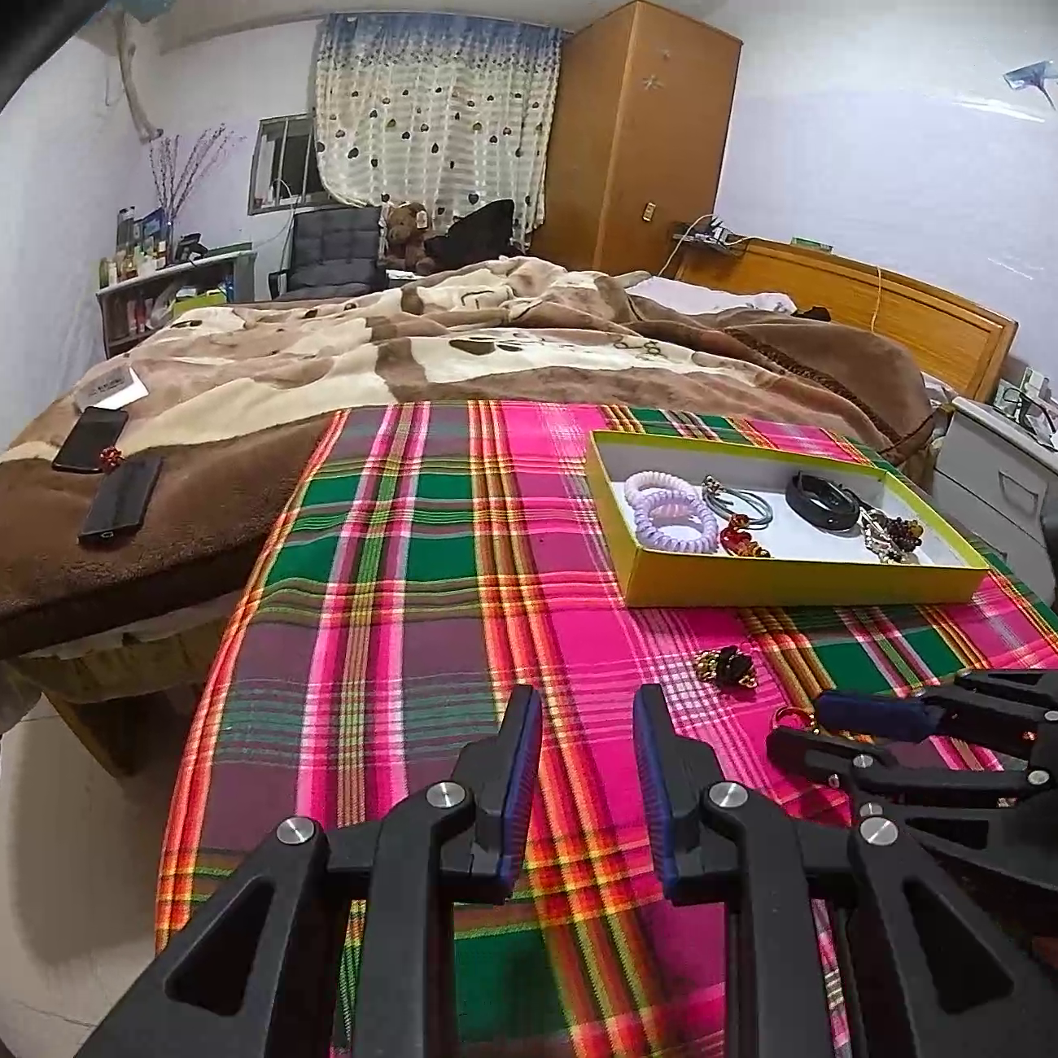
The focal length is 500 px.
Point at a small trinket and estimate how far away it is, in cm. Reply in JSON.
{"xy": [726, 666], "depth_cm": 20.9}
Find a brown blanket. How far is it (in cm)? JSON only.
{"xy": [247, 383], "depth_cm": 54.1}
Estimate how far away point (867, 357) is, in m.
0.878
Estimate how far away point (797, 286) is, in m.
1.460
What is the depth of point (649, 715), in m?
0.106
